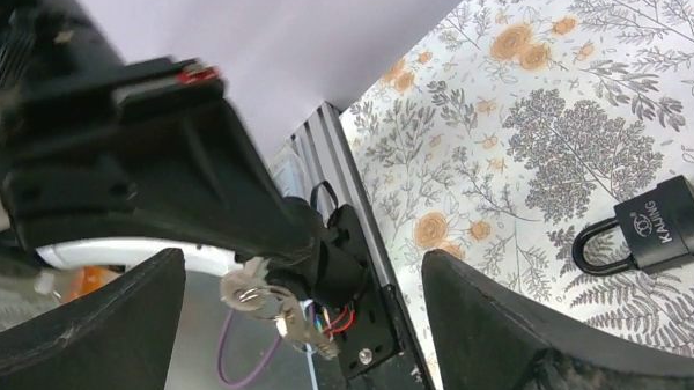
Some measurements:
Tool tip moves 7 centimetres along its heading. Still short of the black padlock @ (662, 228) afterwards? Yes
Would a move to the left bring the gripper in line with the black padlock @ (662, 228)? No
